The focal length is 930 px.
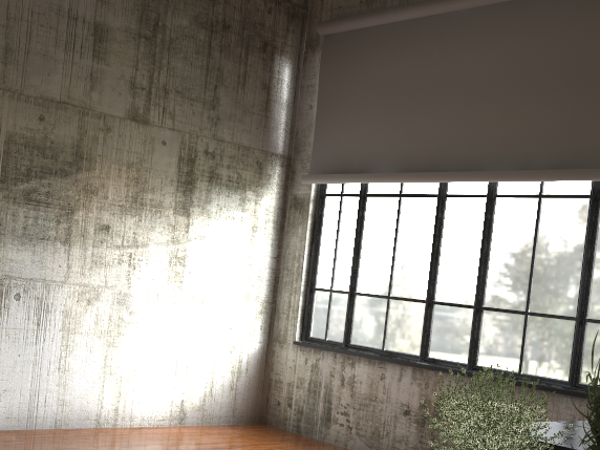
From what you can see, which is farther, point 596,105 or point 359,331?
point 359,331

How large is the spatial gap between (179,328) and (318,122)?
2.71 metres

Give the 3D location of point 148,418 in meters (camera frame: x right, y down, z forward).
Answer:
(-1.56, 1.98, 9.56)

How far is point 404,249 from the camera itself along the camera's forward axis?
9290 millimetres

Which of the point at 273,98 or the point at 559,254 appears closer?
the point at 559,254

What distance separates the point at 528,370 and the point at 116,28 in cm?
505

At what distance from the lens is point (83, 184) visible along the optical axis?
29.8 ft

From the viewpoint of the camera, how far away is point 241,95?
10235 millimetres

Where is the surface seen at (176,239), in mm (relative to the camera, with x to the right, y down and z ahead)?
(-1262, 160, 9745)

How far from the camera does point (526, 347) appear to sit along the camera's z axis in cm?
799

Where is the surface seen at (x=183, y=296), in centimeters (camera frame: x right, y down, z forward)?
(-121, 75, 980)

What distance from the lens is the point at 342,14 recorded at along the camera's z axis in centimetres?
1033

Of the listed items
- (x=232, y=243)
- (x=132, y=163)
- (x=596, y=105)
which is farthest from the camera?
(x=232, y=243)

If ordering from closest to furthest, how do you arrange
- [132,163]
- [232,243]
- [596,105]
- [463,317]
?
[596,105] → [463,317] → [132,163] → [232,243]

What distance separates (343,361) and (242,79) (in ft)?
10.5

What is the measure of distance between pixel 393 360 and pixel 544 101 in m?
2.84

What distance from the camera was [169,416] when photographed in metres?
9.72

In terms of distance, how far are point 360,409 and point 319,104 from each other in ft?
11.1

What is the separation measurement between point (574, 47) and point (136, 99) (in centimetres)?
421

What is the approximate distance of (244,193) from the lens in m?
10.3

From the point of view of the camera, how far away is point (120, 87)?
9.33 metres

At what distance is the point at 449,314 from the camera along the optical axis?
343 inches
